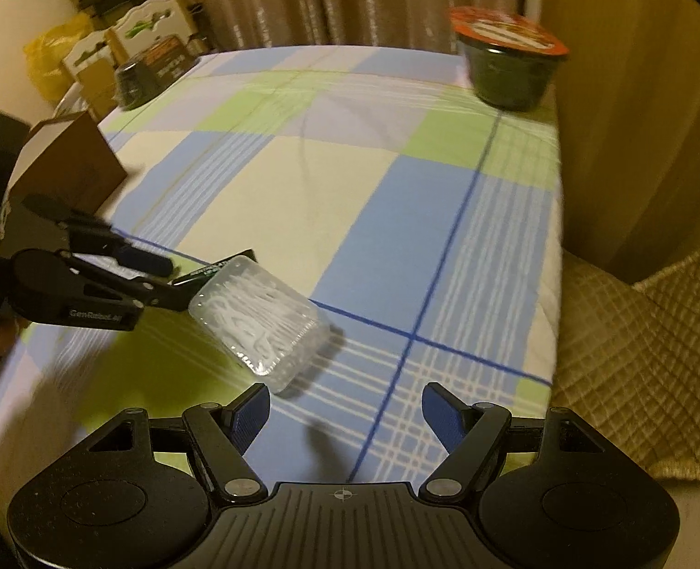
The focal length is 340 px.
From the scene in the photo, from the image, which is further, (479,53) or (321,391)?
(479,53)

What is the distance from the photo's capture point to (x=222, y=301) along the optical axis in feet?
0.713

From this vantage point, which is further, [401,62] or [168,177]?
[401,62]

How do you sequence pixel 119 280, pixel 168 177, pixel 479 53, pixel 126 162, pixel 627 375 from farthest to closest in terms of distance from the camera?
pixel 627 375 → pixel 126 162 → pixel 168 177 → pixel 479 53 → pixel 119 280

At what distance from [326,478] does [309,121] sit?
352 mm

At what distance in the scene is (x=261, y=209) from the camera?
0.293 m

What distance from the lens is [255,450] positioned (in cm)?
18.6

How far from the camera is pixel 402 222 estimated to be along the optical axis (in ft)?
0.866

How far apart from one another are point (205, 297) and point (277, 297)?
0.180ft

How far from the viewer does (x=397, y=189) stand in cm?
28.4

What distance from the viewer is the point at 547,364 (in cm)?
19.1

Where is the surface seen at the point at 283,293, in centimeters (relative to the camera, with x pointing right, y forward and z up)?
(-4.2, 21.2, -0.6)

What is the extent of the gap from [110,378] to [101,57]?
1.289 metres

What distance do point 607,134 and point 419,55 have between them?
0.343m

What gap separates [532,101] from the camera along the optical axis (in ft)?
1.027

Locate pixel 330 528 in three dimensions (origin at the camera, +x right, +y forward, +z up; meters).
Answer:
(-0.003, 0.046, -0.039)

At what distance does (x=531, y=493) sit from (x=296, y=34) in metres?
1.770

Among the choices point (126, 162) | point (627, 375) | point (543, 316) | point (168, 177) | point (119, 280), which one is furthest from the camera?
point (627, 375)

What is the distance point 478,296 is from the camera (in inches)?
8.76

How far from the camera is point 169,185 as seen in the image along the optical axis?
340mm

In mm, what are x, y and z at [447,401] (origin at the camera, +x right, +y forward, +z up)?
(32, 105, -38)

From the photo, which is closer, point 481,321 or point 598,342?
point 481,321

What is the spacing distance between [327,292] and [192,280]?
101mm
